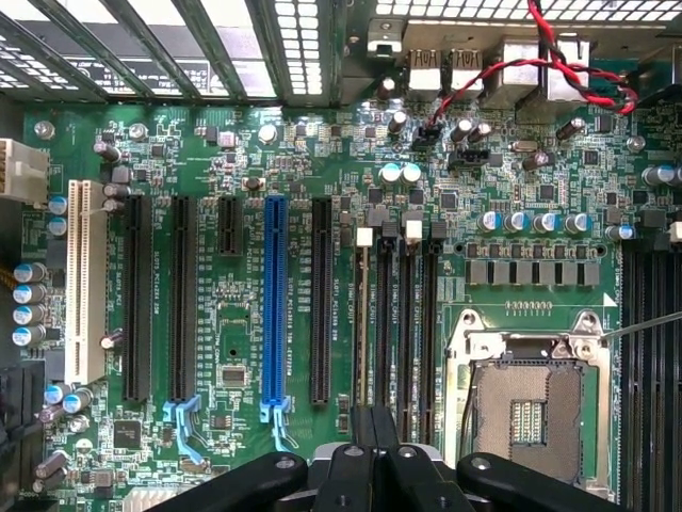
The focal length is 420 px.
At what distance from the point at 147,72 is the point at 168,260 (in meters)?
0.087

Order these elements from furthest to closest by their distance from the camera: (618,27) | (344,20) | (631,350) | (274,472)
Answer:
(631,350) → (618,27) → (344,20) → (274,472)

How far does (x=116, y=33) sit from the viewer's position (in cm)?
18.9

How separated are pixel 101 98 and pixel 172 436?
156mm

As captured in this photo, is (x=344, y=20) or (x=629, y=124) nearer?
(x=344, y=20)

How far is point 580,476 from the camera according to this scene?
191 millimetres

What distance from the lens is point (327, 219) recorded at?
182 mm

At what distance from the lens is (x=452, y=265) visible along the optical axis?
193 mm

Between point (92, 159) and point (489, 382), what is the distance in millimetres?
208

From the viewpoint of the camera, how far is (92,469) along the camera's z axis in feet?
0.617

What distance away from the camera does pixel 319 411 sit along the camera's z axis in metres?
0.192

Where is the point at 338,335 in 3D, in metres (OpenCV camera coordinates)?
(-0.001, 0.034, 0.192)

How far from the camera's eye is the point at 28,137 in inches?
7.43

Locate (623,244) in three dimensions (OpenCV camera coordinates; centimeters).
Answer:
(13.2, -0.8, 19.3)

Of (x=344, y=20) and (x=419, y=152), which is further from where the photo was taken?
(x=419, y=152)

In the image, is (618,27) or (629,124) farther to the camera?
(629,124)

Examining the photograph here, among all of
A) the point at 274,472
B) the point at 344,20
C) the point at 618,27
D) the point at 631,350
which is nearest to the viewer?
the point at 274,472

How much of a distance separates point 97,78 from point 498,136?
188mm

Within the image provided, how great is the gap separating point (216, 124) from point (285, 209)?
0.170ft

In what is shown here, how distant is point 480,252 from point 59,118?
7.96 inches

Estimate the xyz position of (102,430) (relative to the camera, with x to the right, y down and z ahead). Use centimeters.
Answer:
(-10.8, 7.7, 18.8)

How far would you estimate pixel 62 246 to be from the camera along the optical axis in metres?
0.185

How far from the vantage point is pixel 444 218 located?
194 mm
